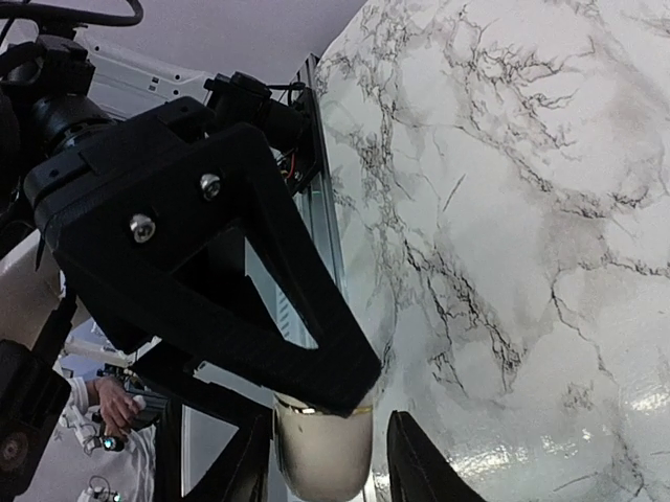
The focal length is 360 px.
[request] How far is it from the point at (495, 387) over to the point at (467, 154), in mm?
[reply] ~150 mm
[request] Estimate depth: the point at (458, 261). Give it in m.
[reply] The camera is 0.21 m from the point at (458, 261).
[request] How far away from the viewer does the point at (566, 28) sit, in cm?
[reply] Close to 17 cm.
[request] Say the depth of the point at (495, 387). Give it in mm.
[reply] It's about 163 mm away.
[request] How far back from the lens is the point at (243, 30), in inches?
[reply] Close to 21 in.
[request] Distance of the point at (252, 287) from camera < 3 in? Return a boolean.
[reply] false
